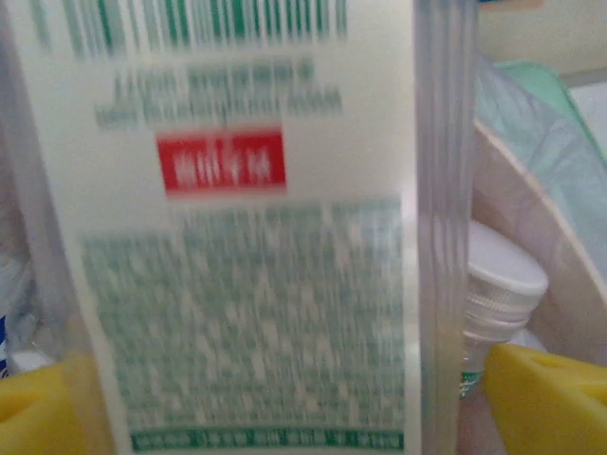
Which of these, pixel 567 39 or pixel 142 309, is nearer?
pixel 142 309

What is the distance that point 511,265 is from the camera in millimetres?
89

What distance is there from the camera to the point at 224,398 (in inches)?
2.50

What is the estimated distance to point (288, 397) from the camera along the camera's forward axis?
0.06 meters

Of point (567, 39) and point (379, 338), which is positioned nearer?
point (379, 338)

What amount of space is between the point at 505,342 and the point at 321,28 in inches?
3.22

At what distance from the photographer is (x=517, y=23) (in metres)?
0.42

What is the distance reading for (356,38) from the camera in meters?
0.05

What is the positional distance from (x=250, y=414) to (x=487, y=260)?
0.06 meters

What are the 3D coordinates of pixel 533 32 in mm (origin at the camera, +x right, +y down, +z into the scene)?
(275, -233, 443)

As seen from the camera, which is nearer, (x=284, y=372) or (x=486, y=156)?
(x=284, y=372)

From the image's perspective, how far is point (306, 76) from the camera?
5.2 centimetres

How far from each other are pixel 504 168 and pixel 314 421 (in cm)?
7.7

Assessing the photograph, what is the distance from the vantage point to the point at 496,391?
88 mm

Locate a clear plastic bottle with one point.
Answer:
[488,327]

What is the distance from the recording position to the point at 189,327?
6.1 centimetres

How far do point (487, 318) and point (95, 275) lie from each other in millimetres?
83

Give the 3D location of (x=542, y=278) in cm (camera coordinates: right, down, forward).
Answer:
(5.8, 1.3, 9.0)

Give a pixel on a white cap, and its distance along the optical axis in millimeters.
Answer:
(503, 275), 86 millimeters
